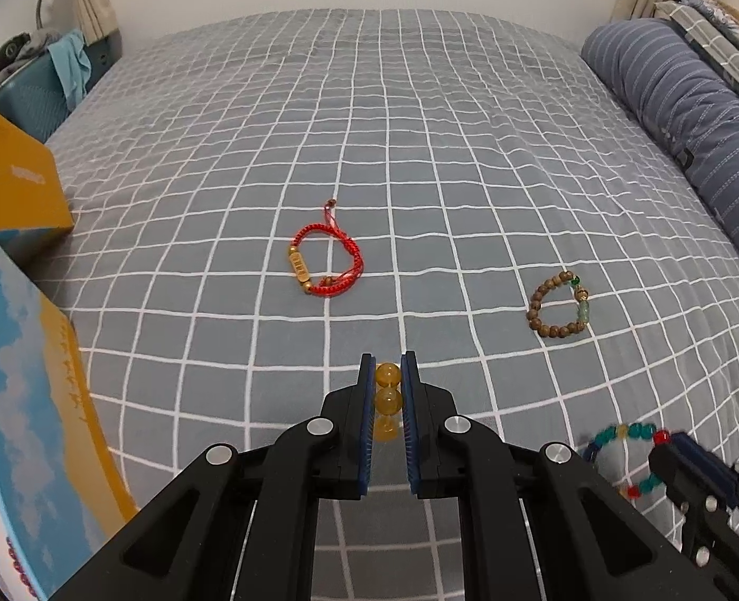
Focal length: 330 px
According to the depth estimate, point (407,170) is 315 millimetres from the camera.
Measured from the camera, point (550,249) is 257 millimetres away.
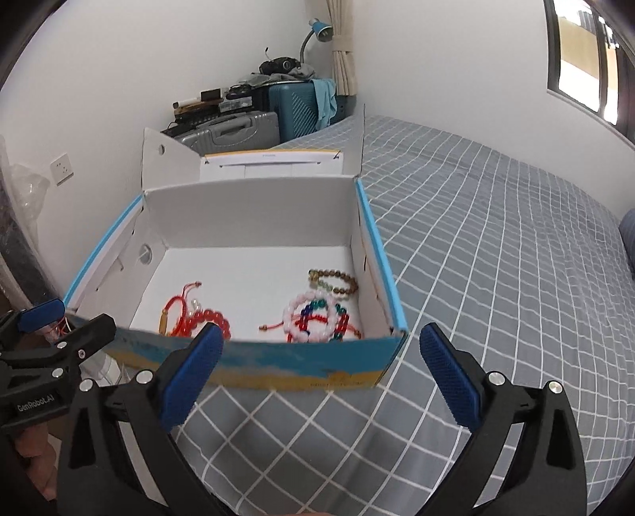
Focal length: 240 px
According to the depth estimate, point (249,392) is 219 millimetres from the camera.
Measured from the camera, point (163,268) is 343 millimetres away.
